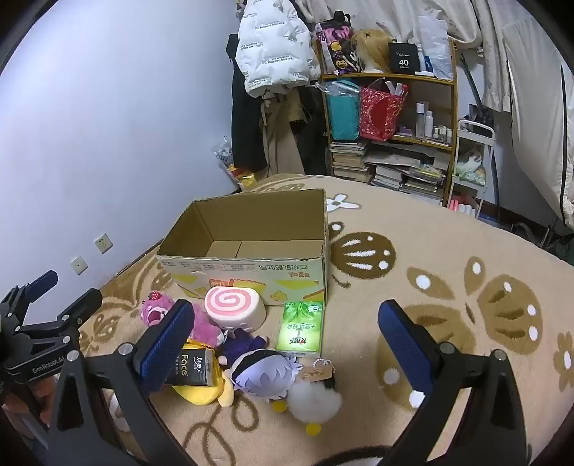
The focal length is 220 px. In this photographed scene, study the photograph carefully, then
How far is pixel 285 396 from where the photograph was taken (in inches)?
7.66

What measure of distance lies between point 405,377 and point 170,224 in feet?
4.42

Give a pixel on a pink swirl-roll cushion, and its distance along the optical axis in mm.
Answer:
(233, 305), 277 mm

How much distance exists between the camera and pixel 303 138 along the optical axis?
118.9cm

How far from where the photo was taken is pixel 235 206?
15.07 inches

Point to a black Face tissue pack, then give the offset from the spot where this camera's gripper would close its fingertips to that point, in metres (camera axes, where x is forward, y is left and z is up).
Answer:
(194, 366), offset (0.076, 0.106, -0.110)

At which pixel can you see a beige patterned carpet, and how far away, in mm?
(448, 280), 287 mm

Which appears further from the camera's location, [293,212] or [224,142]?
[224,142]

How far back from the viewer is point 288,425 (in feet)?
0.61

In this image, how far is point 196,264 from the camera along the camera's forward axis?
0.901 feet

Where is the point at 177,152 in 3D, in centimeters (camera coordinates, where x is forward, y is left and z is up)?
(108.3, 62.5, 48.6)

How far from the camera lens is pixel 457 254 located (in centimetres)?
31.9

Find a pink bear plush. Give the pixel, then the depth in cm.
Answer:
(158, 310), 23.6 cm

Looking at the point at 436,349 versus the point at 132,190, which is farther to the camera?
the point at 132,190

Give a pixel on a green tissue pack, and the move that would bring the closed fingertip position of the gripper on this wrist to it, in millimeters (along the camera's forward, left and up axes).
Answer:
(301, 328), offset (128, -17, -76)

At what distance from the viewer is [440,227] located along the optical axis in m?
0.39

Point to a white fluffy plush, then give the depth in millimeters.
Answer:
(315, 398), 179 millimeters

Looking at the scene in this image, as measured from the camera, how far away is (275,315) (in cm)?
31.1

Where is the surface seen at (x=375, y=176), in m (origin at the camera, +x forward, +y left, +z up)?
(1.115, -0.489, 0.337)

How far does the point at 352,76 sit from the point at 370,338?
111.9cm

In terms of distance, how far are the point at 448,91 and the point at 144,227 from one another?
1857 millimetres

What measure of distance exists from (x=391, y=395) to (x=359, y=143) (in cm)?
112.5
